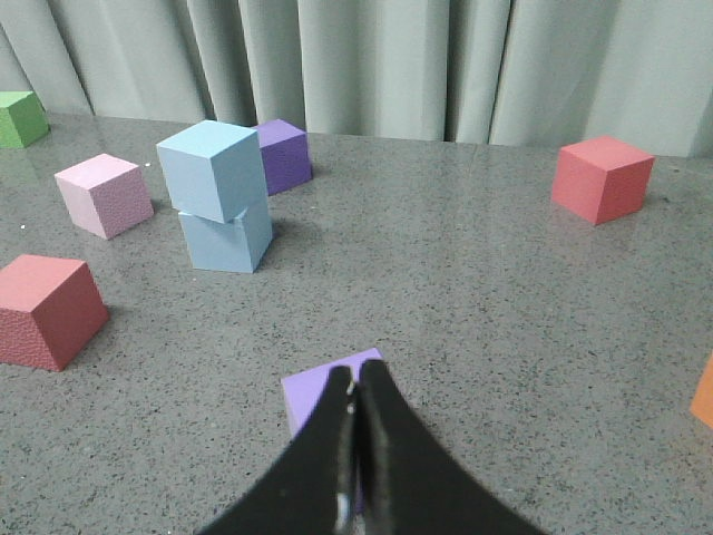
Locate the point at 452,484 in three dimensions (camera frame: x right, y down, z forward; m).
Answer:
(0.013, 0.029, 0.070)

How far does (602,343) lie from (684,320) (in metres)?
0.074

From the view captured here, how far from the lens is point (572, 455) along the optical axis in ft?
1.108

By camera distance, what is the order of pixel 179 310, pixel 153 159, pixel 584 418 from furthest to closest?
pixel 153 159, pixel 179 310, pixel 584 418

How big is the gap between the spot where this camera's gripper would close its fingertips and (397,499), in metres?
0.050

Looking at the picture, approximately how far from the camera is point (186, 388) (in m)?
0.398

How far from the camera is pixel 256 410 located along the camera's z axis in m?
0.378

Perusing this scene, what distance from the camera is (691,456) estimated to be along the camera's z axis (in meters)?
0.332

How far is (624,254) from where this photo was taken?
50.1 cm

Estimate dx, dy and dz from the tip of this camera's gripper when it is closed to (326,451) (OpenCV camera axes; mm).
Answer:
(-7, -4, -37)

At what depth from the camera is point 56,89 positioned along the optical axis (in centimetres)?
85.2

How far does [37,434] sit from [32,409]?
2.5 cm

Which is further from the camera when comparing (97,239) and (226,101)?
(226,101)

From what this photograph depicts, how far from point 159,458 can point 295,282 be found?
190 mm

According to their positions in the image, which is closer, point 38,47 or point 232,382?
point 232,382

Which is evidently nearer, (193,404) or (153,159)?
(193,404)

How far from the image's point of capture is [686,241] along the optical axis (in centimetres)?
51.4

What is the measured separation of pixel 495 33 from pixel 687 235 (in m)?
0.304

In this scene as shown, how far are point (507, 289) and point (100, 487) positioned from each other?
1.095 feet

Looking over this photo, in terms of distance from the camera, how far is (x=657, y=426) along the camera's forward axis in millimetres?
351

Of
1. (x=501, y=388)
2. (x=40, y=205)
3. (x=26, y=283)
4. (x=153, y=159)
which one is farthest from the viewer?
(x=153, y=159)

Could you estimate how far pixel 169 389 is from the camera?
0.398m

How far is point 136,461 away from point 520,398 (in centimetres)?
25.4

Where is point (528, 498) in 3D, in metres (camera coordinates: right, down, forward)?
(0.100, 0.139, 0.316)

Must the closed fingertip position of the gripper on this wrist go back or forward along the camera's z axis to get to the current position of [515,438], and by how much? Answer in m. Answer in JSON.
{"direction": "forward", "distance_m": 0.233}

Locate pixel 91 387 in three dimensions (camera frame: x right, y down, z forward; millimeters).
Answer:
(-191, 97, 403)

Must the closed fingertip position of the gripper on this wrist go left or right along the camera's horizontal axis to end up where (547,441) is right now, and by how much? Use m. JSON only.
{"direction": "right", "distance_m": 0.119}
